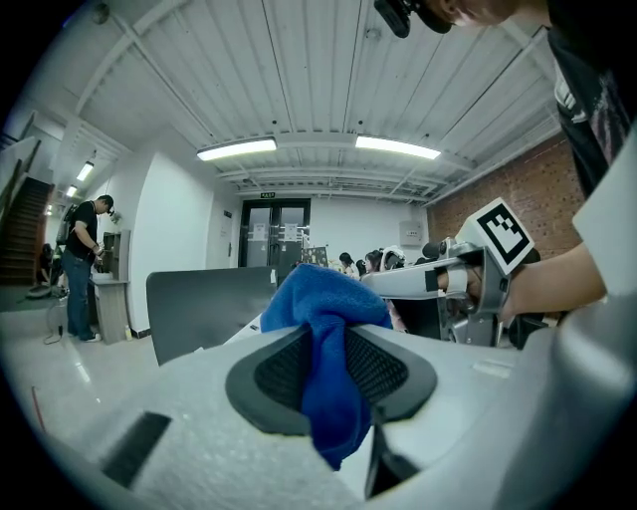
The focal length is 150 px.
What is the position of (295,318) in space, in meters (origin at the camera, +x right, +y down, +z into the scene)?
(-0.018, 0.045, 0.096)

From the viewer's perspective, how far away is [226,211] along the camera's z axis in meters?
3.073

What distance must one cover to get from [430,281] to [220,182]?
379.2cm

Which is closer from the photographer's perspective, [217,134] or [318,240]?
[217,134]

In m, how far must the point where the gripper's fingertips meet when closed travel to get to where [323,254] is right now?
1.091

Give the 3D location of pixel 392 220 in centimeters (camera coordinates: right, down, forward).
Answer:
(185.0, -81.8, 371.9)

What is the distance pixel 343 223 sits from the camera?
12.206 feet

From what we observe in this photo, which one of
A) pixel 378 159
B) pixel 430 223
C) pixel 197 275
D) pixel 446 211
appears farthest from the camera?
pixel 430 223

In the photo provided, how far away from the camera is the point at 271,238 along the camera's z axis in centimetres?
376.7

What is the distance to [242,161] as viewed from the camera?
245.8cm

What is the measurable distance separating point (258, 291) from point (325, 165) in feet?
9.194

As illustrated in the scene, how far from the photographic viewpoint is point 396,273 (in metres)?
0.125

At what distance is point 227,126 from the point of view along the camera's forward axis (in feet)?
5.159

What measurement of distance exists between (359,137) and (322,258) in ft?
5.005

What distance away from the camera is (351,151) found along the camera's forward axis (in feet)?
7.612

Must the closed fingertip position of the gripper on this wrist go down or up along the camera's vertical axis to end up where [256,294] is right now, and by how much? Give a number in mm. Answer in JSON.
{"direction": "down", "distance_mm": 146}

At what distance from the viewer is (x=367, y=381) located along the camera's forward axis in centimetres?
7.2

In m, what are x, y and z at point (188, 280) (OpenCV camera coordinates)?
(-0.297, 0.064, 0.266)

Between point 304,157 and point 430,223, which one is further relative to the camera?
point 430,223

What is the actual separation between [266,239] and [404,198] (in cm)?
367.0

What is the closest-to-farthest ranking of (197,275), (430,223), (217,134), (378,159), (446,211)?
1. (197,275)
2. (217,134)
3. (378,159)
4. (446,211)
5. (430,223)

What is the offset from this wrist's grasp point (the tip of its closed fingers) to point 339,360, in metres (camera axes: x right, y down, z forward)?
(0.003, 0.014, -0.028)

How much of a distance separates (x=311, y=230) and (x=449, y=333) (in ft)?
12.030

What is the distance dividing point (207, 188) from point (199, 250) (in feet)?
3.901

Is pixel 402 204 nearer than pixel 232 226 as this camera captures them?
No

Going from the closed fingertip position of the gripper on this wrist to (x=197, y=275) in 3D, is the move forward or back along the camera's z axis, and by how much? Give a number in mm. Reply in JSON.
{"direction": "forward", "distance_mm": 185}

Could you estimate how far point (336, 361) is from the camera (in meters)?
0.081
